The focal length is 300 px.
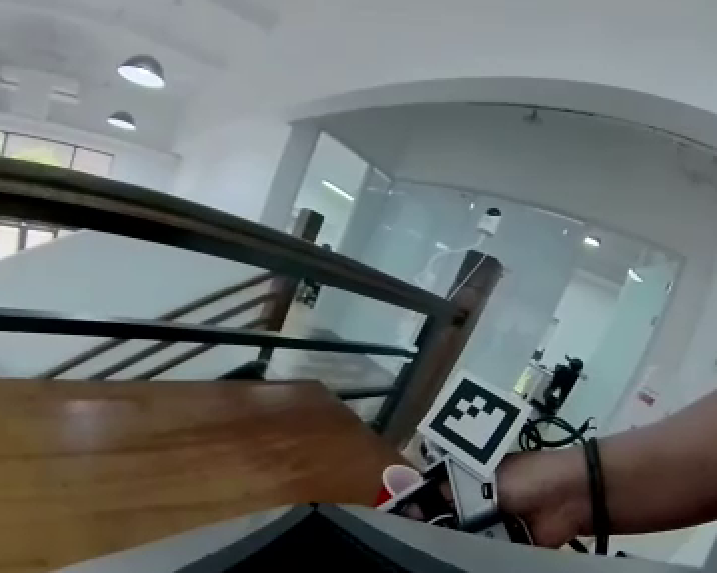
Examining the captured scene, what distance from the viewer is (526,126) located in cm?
271.4

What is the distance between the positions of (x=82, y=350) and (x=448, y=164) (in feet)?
13.286

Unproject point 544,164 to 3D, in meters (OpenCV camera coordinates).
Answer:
(1.873, -1.284, 2.926)

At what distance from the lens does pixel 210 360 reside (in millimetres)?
2056

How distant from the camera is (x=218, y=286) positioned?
6.538 ft

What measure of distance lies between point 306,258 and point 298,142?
9.943 feet

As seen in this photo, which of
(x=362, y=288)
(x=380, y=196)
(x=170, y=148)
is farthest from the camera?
(x=170, y=148)

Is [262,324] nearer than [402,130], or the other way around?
[262,324]

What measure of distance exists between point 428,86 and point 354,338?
123.29 inches

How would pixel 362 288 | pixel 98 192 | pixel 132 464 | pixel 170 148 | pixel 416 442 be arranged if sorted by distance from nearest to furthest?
pixel 132 464 → pixel 98 192 → pixel 362 288 → pixel 416 442 → pixel 170 148

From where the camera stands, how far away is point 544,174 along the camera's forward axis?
295.6 cm

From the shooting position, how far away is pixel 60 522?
12.9cm

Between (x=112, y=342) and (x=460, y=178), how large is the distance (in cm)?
379.7

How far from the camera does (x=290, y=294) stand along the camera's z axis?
2344 mm

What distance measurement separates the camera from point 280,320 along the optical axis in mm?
2353

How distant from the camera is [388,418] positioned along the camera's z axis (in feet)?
4.010

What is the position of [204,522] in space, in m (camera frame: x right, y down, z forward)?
(-0.145, 0.223, 0.210)

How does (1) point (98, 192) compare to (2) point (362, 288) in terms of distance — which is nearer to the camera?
(1) point (98, 192)

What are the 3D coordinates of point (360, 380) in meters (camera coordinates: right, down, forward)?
(0.033, 0.935, 2.947)

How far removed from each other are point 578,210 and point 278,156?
3.016 meters

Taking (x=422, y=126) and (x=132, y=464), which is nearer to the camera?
(x=132, y=464)

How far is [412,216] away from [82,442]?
4129mm

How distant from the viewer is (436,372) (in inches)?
54.16
